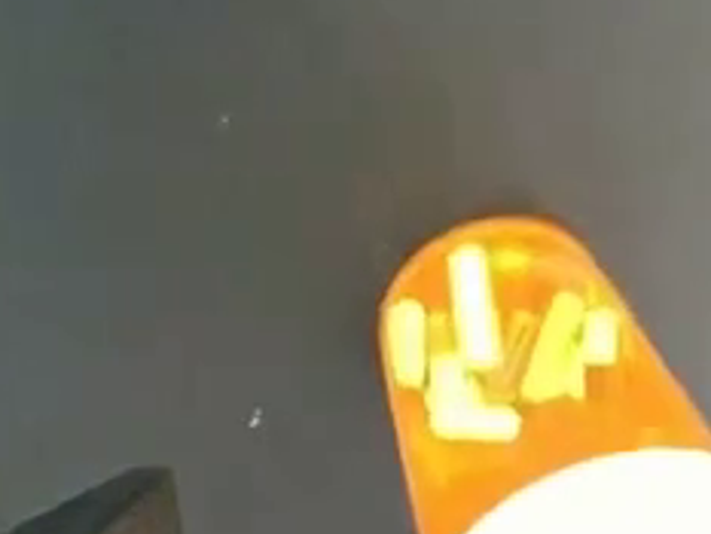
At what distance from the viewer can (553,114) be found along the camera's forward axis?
0.482 ft

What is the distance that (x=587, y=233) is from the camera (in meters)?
0.16

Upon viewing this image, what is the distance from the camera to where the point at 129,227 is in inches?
5.87

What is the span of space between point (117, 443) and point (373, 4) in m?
0.09

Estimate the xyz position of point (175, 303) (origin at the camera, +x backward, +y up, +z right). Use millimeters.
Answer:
(-157, -6, -27)

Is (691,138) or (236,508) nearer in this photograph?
(691,138)

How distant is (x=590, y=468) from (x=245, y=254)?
0.07 meters

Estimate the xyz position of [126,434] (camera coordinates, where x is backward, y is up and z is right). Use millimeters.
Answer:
(-169, -28, -38)

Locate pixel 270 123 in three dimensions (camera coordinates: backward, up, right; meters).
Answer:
(-0.143, 0.020, -0.012)

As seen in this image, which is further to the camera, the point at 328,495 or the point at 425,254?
the point at 328,495

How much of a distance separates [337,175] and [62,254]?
0.04 m

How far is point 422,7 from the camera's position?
5.38 inches

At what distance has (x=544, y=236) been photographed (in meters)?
0.15

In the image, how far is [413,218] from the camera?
15.3 centimetres

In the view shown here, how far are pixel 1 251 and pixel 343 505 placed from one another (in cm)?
7.6

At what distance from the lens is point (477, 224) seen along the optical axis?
15.4cm

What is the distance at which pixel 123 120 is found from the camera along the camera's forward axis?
141 millimetres

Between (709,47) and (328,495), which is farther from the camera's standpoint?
(328,495)

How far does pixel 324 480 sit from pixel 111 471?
3.7cm

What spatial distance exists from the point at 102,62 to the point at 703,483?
0.305 feet

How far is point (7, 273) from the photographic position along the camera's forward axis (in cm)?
15.1
